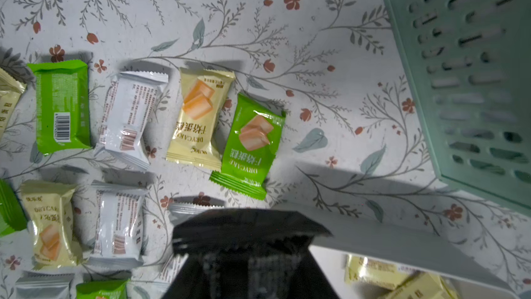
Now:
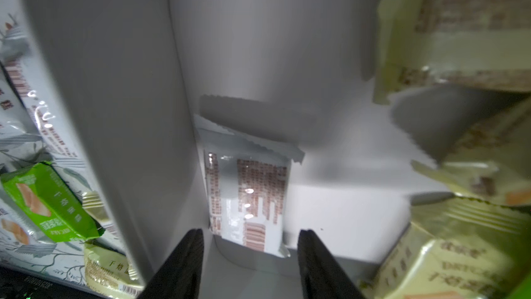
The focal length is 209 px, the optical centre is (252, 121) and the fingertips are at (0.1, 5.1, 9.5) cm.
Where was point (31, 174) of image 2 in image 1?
[119, 290]
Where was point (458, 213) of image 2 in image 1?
out of view
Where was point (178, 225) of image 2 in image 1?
out of view
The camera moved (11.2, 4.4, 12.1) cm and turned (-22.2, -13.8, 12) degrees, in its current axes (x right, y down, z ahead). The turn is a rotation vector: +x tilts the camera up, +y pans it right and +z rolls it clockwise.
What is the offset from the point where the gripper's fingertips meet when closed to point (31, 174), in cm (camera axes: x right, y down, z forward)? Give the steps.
In image 1: (119, 290)
Lens distortion: small
Without the rotation = (119, 290) rotated by (22.2, 13.8, -12) degrees = (219, 188)
Parallax in x = 219 - 31 = 188 px
Pixels from centre = 219 - 252 = -33 px
Depth = (focal length * move right - pixels from centre * move ahead) / parallax = (209 * 11.2 - (-33) * 12.1) / 188 = (2340.8 - (-399.3)) / 188 = 2740.1 / 188 = 14.6 cm
Right of the camera ≈ -15.5 cm
Down from the camera ≈ 3.5 cm
From the fingertips = (right, down, depth) - fingertips = (-15.5, 3.5, 14.6) - (0.1, 5.1, 9.5) = (-15.6, -1.6, 5.1) cm
Between the fingers? no
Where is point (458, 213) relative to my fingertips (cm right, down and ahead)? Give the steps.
In image 1: out of view, so can't triangulate
Estimated depth ≈ 8.9 cm
Right of the camera ≈ 8.9 cm
Down from the camera ≈ 3.7 cm
From the fingertips = (right, down, depth) - fingertips = (8.9, 3.7, 8.9) - (0.1, 5.1, 9.5) = (8.8, -1.4, -0.6) cm
Between the fingers? no
